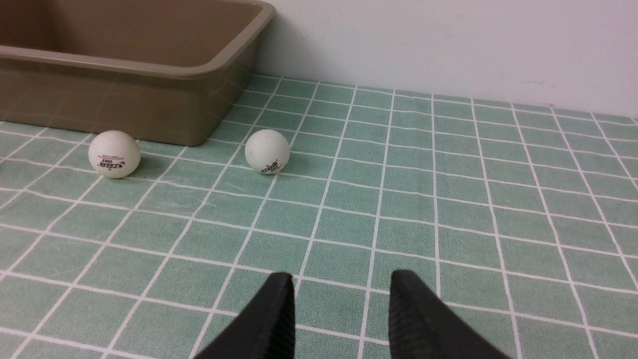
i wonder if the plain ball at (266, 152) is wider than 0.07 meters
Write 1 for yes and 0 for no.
0
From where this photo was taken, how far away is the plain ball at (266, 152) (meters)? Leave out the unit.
0.392
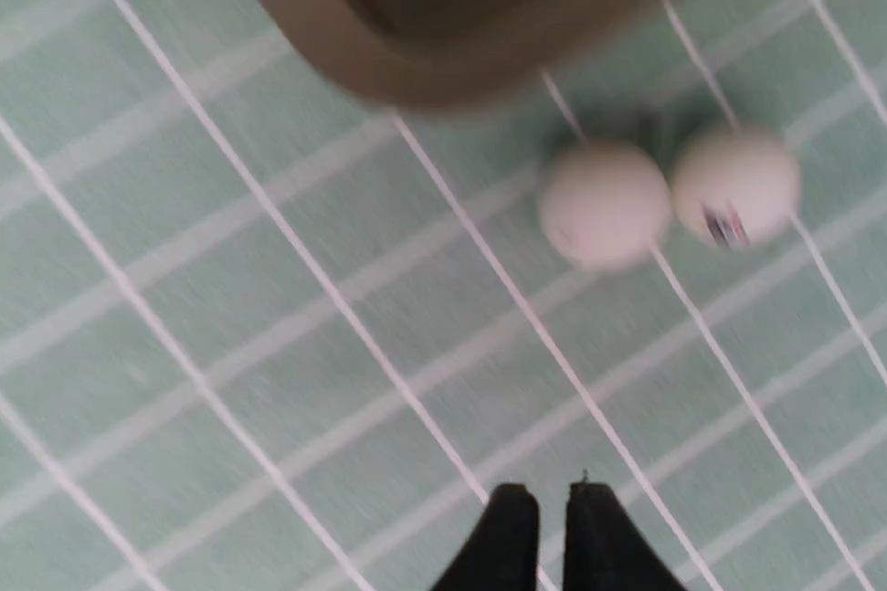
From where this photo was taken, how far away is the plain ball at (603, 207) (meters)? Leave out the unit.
0.262
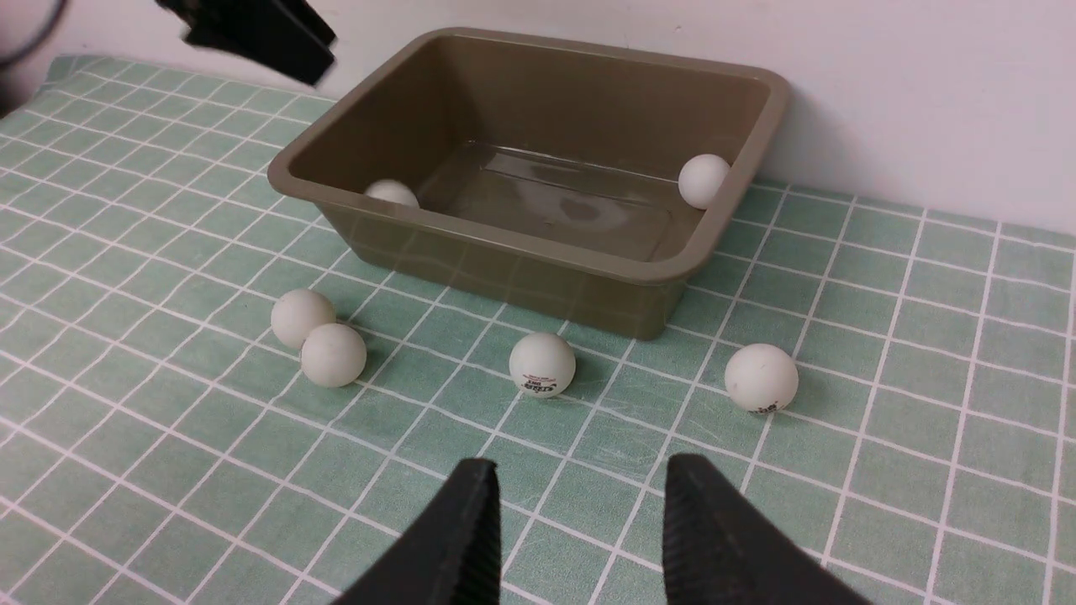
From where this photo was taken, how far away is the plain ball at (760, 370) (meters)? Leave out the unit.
0.424
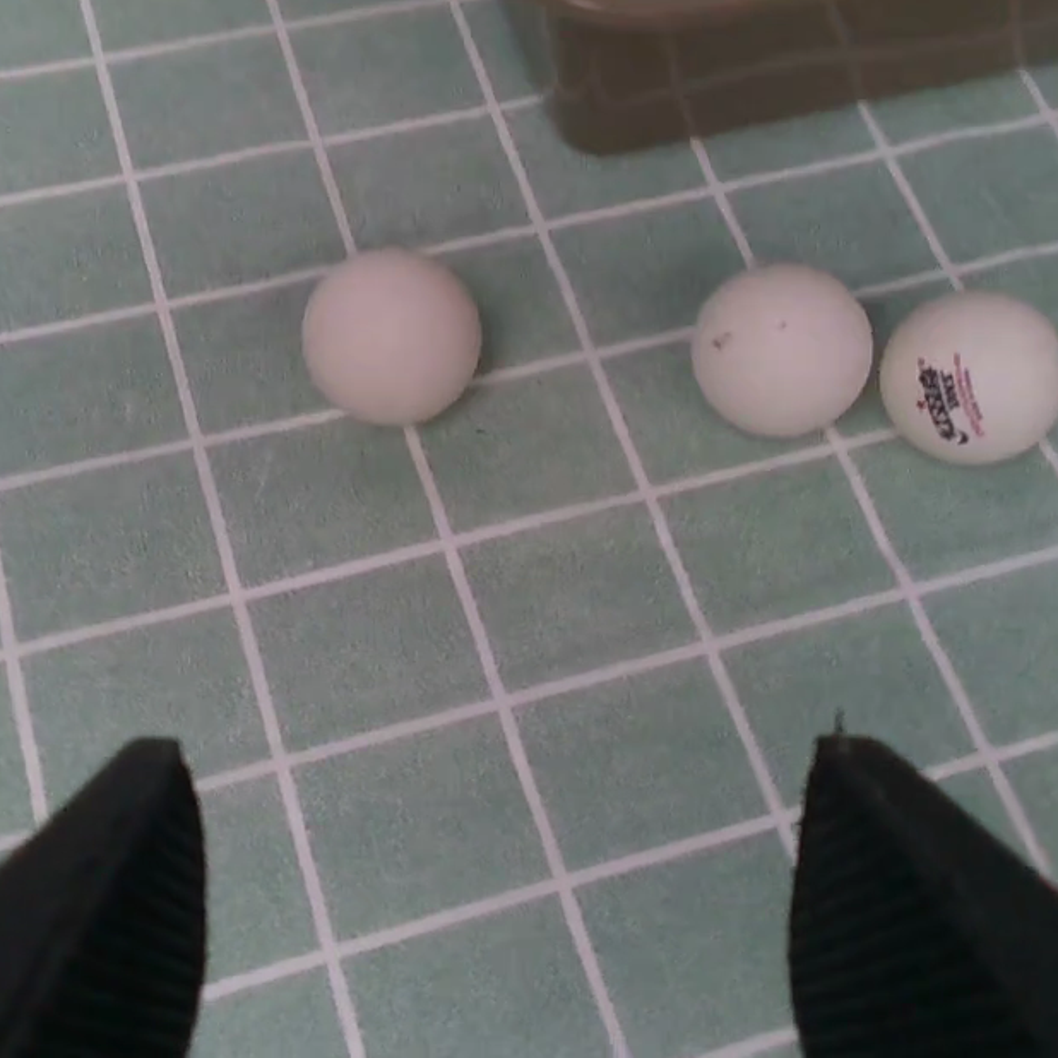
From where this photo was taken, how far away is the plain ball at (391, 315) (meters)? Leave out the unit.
0.332
